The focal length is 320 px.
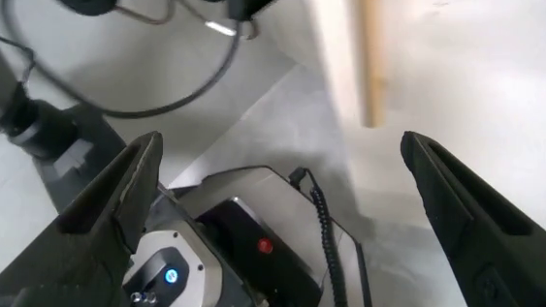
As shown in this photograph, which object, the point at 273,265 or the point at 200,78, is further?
the point at 200,78

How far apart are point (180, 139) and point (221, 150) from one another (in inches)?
6.95

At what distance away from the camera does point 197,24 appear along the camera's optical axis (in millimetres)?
707

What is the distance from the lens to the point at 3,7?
48.3 cm

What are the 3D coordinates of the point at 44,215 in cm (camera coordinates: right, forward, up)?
(-52.4, 70.4, -14.2)

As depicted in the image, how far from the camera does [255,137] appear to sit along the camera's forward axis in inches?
40.22

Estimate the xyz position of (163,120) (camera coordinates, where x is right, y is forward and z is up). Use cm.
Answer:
(-28.8, 82.1, 8.7)

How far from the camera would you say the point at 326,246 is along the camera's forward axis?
22.22 inches

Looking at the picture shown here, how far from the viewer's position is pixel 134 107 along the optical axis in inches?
29.44

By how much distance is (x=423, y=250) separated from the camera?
739 millimetres

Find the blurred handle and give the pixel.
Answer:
(372, 61)

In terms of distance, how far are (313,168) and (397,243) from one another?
0.286 m

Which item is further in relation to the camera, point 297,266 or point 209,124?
point 209,124

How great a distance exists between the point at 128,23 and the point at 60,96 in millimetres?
202

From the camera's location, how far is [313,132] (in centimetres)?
95.0

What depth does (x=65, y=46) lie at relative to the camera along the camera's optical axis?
22.52 inches

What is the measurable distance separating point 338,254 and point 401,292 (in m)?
0.275
